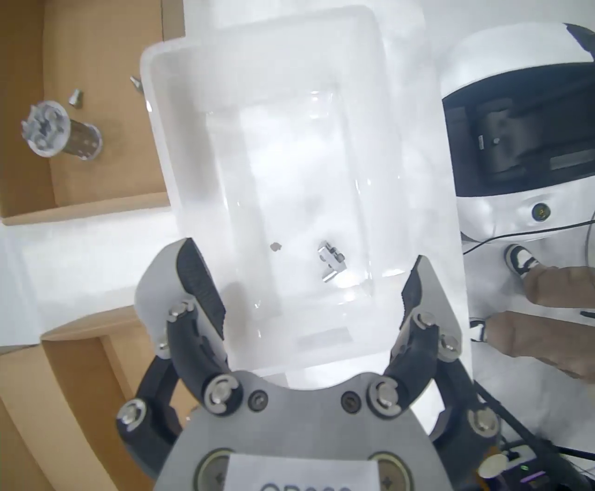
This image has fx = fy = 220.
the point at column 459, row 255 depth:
0.29 m
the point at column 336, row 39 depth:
0.22 m
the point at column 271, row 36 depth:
0.20 m
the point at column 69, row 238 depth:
0.28 m
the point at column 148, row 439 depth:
0.06 m
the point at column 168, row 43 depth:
0.19 m
